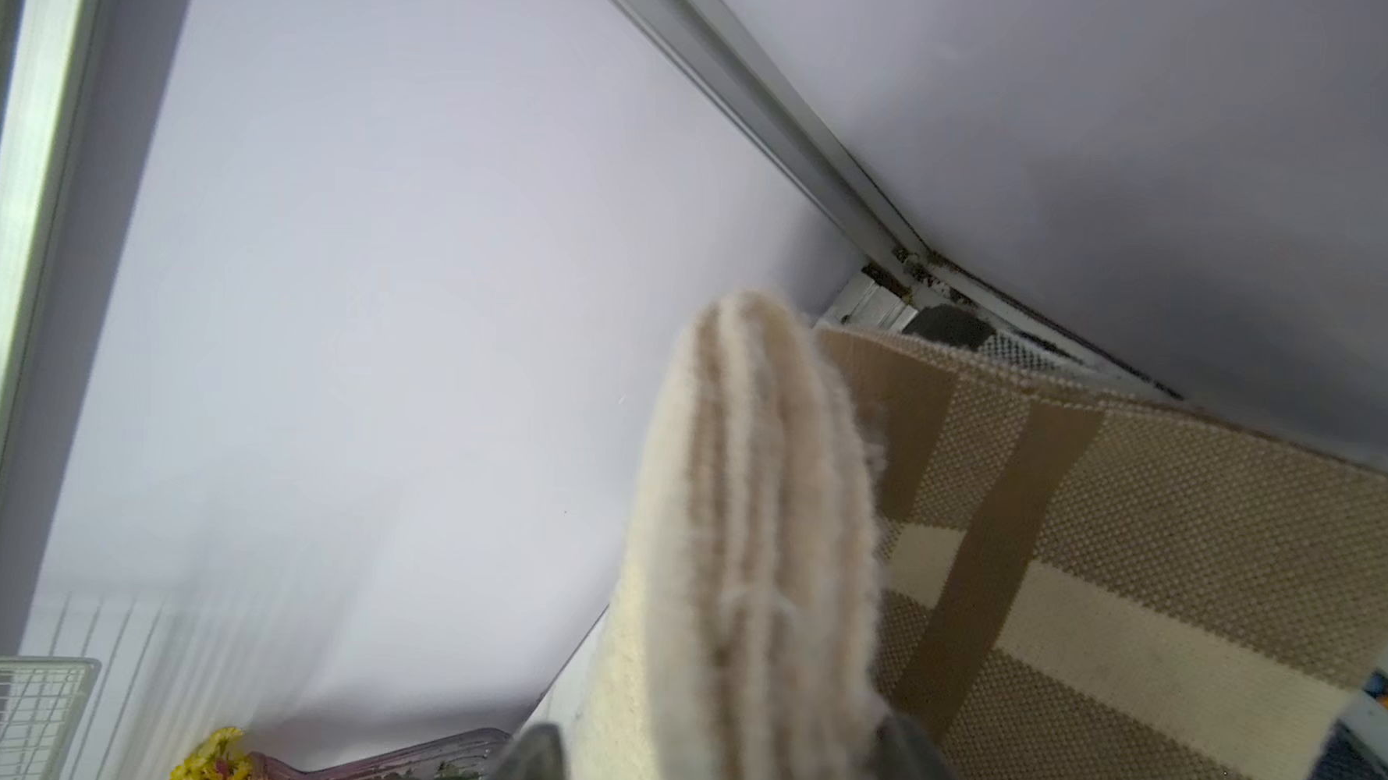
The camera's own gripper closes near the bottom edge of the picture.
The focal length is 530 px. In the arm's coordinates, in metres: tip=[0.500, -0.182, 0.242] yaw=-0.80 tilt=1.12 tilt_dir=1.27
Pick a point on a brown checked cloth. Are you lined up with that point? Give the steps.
Brown checked cloth: pixel (1155, 582)
Spot straight below the gripper: (713, 751)
Gap right in the image ~ 0.059 m
Gap up in the image ~ 0.042 m
Image right, in the arm's axes = (cos(yaw), sin(yaw)) = (cos(-0.80), sin(-0.80)) = (0.697, -0.717)
Image up, in the arm's axes = (-sin(yaw), cos(yaw)) = (0.717, 0.697)
Move = gap right * image right + gap up * image up = 0.059 * (0.697, -0.717) + 0.042 * (0.717, 0.697) = (0.071, -0.013) m
Goal = tip + move = (0.500, -0.182) + (0.071, -0.013) = (0.571, -0.195) m
Distance to move = sqrt(0.071**2 + (-0.013)**2) = 0.072 m
Lined up (within 0.02 m)? 0.072 >= 0.02, so no
